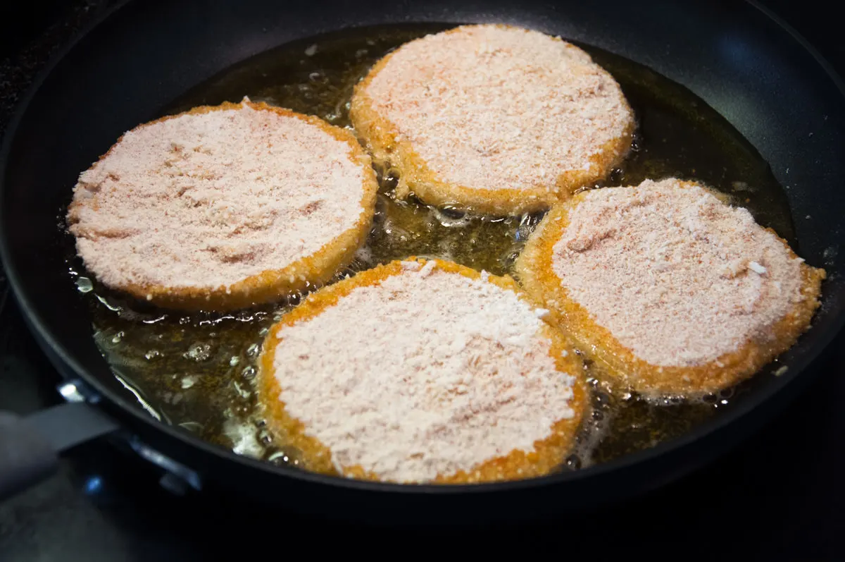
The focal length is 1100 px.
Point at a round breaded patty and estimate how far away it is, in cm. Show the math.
Pixel: (421, 377)
Edges: (261, 364), (583, 390)
Apparent size = √((583 - 261)² + (390 - 364)²) = 323 px
Physical size ≈ 10.3 cm
Distance from the camera = focal length · physical size / apparent size = 1100 · 10.3 / 323 = 35.1 cm
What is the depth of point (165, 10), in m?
0.46
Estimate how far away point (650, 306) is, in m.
0.38
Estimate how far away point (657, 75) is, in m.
0.48
